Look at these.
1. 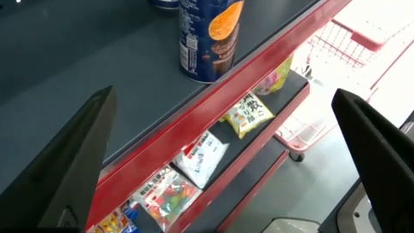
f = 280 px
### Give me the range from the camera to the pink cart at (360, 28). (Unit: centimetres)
75.2 centimetres

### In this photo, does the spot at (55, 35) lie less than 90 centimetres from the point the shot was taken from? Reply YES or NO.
YES

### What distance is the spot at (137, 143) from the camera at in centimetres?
28.2 centimetres

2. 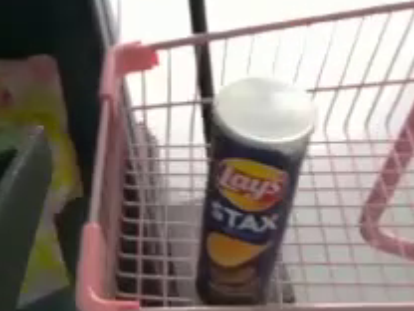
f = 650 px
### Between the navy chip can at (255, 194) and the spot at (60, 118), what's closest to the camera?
The navy chip can at (255, 194)

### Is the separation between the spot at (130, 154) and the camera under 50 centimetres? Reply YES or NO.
NO

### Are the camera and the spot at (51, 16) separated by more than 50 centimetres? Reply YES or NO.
YES

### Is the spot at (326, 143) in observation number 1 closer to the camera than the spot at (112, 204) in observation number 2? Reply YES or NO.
NO

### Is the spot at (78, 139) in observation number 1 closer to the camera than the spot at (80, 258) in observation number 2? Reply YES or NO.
YES

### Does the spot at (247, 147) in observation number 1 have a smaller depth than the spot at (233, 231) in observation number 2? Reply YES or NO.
NO

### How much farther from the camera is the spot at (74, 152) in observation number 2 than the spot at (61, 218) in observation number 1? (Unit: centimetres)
65.1 centimetres

